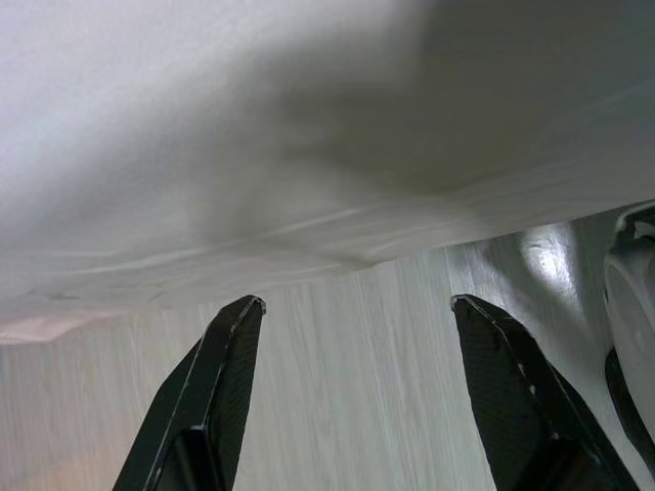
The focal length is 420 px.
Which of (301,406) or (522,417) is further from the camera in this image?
(301,406)

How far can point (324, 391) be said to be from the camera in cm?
55.5

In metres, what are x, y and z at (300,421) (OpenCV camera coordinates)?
(-0.042, 0.243, 0.569)

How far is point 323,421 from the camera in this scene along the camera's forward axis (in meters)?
0.56

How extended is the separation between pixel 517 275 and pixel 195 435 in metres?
0.51

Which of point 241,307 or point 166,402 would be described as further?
point 241,307

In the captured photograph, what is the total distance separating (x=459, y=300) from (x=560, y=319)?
44.8 centimetres

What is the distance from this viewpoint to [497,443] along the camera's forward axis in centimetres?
8.2

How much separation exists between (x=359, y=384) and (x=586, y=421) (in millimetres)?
499

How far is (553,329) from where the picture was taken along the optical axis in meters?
0.49

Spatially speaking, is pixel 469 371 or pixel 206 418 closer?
pixel 206 418

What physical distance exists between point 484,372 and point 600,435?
0.088 ft

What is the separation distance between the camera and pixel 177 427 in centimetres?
6.5

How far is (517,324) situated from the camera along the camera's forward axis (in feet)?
0.29

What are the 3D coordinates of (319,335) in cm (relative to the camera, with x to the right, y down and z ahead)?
(-1.5, 12.2, 56.1)

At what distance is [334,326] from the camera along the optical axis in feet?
1.82

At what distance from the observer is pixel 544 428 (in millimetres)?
66

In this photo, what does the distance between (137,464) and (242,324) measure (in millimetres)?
34

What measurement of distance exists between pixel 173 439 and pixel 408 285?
47.7 centimetres

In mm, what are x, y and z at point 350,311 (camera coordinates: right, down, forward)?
(26, 88, 547)

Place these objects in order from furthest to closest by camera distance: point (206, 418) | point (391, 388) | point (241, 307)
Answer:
point (391, 388) > point (241, 307) > point (206, 418)

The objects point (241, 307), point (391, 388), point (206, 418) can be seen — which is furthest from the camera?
point (391, 388)

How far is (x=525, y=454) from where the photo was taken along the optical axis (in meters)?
0.07
